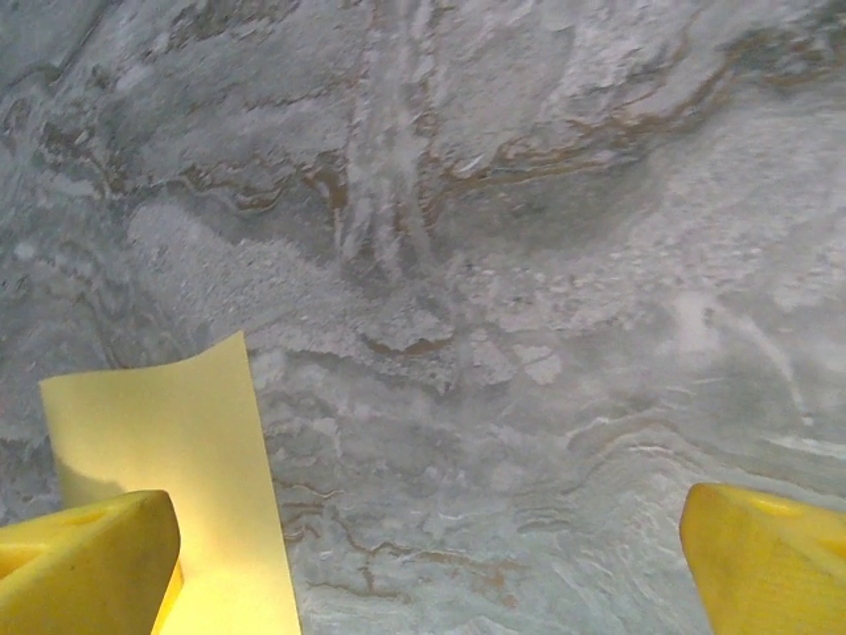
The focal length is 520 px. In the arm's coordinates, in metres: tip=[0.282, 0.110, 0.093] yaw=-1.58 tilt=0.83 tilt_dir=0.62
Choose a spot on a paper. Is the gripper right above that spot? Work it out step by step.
Paper: at (173, 438)
Where the gripper would land: (565, 473)
Error right in the image ≈ -0.196 m
Error up in the image ≈ 0.010 m
Image right, in the arm's axes = (cos(yaw), sin(yaw)) = (cos(-1.58), sin(-1.58)) = (-0.009, -1.000)
Image up, in the arm's axes = (-sin(yaw), cos(yaw)) = (1.000, -0.009)
Move = error right × image right + error up × image up = -0.196 × (-0.009, -1.000) + 0.010 × (1.000, -0.009) = (0.012, 0.196) m
Target = tip + move = (0.282, 0.110) + (0.012, 0.196) = (0.294, 0.306) m
Length of the move = √(0.012² + 0.196²) = 0.196 m
Lined up (within 0.02 m)? 0.196 ≥ 0.02, so no
